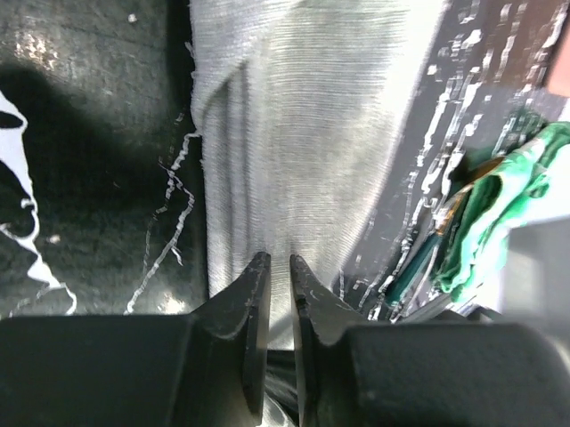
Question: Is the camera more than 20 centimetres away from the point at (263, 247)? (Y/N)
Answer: N

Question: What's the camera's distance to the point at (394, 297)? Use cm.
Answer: 34

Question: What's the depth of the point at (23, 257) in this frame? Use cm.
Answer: 10

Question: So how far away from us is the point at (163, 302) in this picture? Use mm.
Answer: 150

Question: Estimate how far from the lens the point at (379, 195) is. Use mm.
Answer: 246

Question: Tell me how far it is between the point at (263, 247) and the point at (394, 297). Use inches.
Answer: 9

